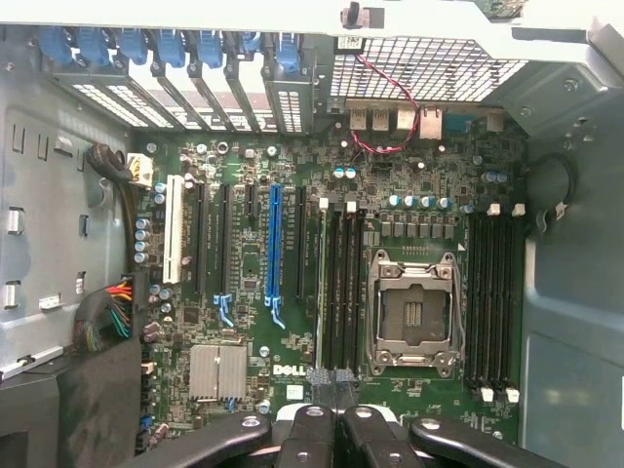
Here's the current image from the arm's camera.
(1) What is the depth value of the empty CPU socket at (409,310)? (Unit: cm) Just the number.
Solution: 31.9
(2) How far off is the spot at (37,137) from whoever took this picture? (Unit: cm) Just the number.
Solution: 21.4
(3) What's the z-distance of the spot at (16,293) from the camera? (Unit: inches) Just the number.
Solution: 7.9
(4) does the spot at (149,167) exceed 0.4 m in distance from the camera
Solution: no
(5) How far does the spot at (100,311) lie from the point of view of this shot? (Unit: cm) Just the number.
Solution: 26.2
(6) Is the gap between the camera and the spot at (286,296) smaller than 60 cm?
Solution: yes
